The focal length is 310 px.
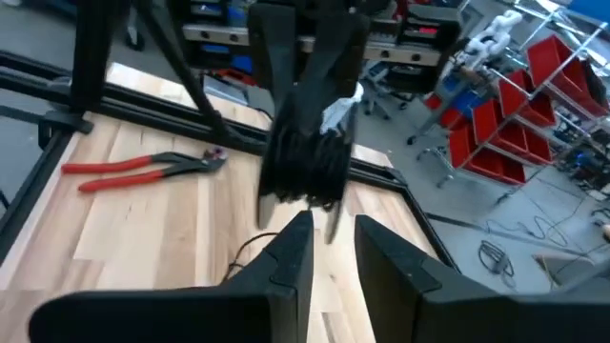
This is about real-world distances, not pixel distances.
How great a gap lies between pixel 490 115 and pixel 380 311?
10.996 feet

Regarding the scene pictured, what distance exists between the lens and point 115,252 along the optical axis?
35.8 cm

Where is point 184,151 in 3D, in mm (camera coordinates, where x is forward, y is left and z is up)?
(540, 214, 39)

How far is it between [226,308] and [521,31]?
3751mm

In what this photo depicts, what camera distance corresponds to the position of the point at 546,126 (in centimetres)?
285.0

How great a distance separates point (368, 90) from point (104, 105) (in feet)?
11.923

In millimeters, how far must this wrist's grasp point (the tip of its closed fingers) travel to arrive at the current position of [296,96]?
79

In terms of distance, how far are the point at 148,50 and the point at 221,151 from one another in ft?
6.661

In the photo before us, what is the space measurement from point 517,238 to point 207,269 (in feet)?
11.830

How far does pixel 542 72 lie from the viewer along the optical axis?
99.67 inches

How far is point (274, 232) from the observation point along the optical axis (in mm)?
505

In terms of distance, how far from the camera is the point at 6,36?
1591mm

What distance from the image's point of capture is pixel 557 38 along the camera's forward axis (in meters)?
2.556

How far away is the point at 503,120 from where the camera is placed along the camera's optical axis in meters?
2.776

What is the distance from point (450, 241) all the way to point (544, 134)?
1.627 m

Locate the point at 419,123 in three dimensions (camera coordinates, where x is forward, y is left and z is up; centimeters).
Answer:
(406.8, -149.5, 65.6)

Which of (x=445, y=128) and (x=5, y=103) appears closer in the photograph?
(x=5, y=103)

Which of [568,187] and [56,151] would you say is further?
[568,187]

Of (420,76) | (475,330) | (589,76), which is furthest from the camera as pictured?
(589,76)

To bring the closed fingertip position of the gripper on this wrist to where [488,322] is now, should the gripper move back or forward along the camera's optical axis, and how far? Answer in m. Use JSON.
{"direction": "back", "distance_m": 0.067}

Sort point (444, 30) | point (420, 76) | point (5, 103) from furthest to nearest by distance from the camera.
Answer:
1. point (5, 103)
2. point (420, 76)
3. point (444, 30)

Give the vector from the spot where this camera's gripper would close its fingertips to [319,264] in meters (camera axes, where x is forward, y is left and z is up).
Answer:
(0.395, -0.011, -0.131)

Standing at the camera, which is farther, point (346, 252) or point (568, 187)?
point (568, 187)

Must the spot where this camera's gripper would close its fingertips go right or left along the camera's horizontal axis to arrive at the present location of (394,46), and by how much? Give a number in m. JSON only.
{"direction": "right", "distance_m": 0.046}

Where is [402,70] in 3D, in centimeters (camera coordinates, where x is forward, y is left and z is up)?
(22.0, -6.9, 7.4)

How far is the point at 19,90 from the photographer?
45.1cm

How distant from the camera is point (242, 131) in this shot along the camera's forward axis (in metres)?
0.648
